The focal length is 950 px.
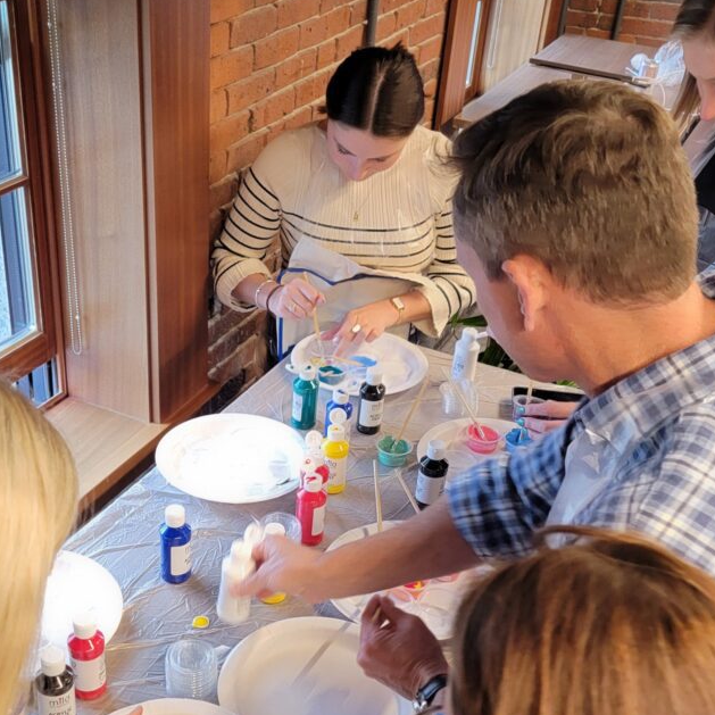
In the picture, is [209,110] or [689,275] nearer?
[689,275]

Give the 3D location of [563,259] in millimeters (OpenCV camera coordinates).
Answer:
(243, -114, 1166)

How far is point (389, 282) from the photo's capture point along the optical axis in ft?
8.56

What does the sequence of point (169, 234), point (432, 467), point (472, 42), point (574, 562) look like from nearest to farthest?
point (574, 562) < point (432, 467) < point (169, 234) < point (472, 42)

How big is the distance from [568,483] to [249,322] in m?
1.77

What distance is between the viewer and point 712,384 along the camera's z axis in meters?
1.10

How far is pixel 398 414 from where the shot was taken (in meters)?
2.12

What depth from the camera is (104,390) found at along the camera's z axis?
2.50m

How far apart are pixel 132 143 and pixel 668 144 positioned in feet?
4.27

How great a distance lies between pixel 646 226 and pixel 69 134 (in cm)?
148

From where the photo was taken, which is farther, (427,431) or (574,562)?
(427,431)

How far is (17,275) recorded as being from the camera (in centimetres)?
227

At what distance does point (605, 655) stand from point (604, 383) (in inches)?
22.4

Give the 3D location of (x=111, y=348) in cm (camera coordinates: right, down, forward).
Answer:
(-64, -2, 243)

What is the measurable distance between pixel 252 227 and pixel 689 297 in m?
1.54

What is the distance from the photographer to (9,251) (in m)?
2.22

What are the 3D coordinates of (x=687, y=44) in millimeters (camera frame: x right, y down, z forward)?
(547, -518, 1688)

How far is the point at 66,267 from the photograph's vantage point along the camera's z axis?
234 cm

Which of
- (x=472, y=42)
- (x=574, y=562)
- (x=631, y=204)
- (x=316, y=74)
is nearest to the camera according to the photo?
(x=574, y=562)

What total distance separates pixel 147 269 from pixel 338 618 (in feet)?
3.60

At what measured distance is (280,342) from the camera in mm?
2616

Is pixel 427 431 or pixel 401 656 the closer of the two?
pixel 401 656

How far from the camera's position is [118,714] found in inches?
51.0
